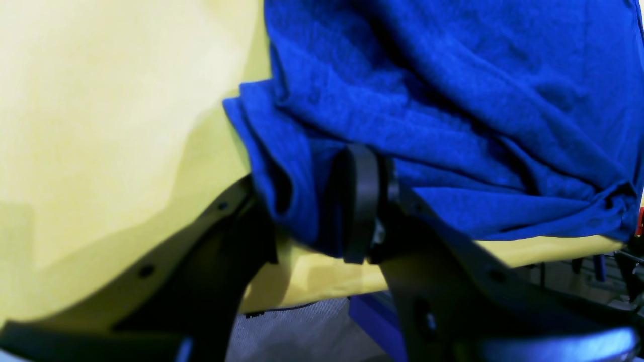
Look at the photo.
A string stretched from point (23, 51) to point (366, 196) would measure 11.0cm.
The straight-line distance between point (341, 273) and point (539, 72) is 19.1cm.
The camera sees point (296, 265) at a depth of 13.1cm.
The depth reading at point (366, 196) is 8.7cm.
